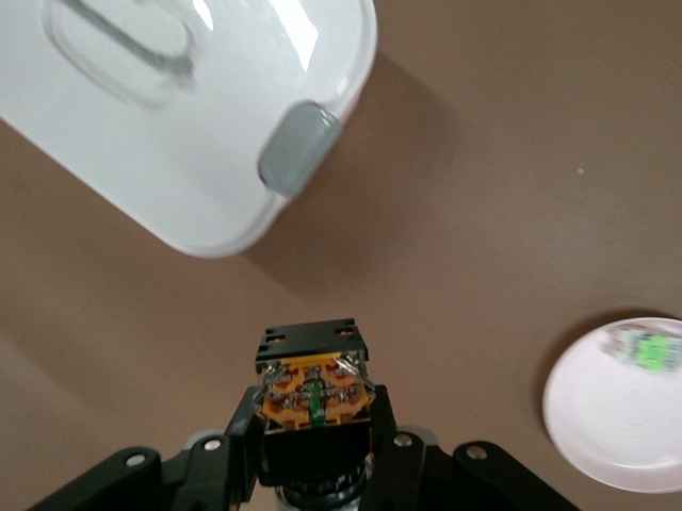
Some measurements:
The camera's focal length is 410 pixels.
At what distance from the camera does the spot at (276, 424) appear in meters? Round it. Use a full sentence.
The camera sees the spot at (276, 424) at a depth of 0.13 m.
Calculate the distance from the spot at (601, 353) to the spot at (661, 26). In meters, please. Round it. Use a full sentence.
Between the spot at (601, 353) and the spot at (661, 26), the distance is 0.31 m.
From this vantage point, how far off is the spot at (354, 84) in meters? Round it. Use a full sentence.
Relative to the camera, the spot at (354, 84) sits at a depth of 0.28 m.
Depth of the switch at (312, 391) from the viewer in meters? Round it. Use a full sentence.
Looking through the camera, the switch at (312, 391) is about 0.13 m away.
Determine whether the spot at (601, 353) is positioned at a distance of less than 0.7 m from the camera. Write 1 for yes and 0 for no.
1
